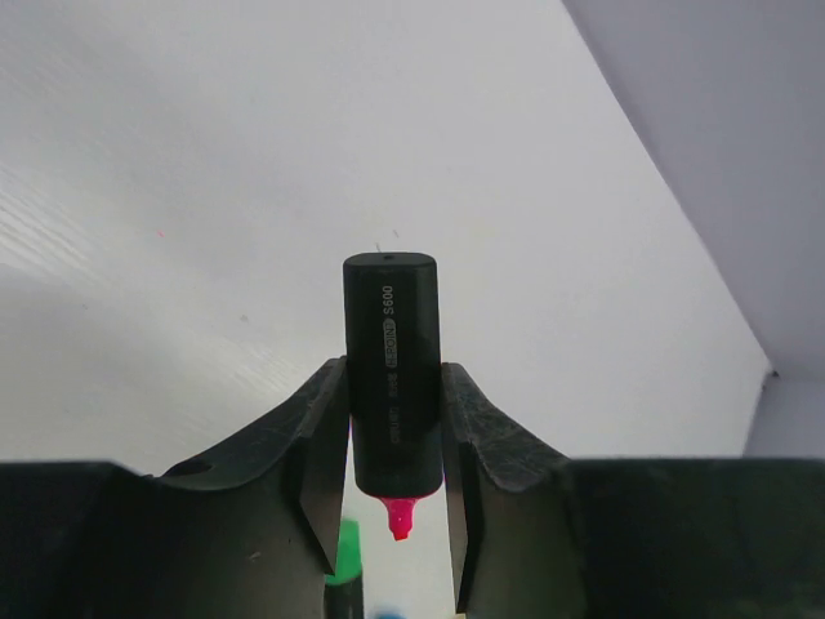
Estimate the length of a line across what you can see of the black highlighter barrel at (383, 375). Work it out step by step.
Physical span ≈ 2.4 cm
Endpoints: (348, 377), (440, 373)
Span in pixels = √((440 − 348)² + (377 − 373)²) = 92 px
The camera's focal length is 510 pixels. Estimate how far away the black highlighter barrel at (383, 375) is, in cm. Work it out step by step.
Distance = focal length × physical span / span in pixels = 510 × 2.4 / 92 = 13.3 cm
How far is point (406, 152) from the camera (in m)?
0.348
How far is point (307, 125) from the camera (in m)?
0.304
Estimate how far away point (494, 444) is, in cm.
8.5
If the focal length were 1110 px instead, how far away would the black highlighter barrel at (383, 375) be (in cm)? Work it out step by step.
Distance = focal length × physical span / span in pixels = 1110 × 2.4 / 92 = 29.0 cm
